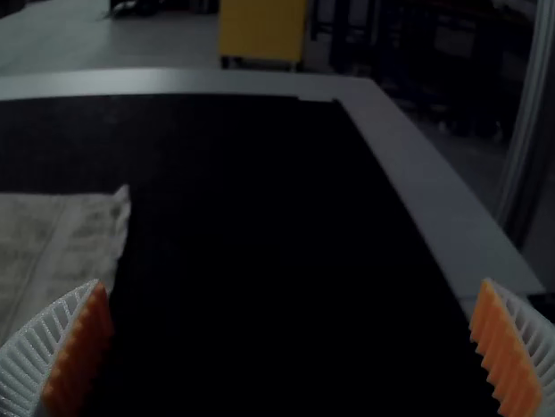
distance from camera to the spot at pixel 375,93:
101.5 cm
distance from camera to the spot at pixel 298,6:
342.5 cm
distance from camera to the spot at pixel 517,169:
95.1 cm
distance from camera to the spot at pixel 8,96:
87.9 cm
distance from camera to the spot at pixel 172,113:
77.8 cm
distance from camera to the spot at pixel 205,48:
432.2 cm
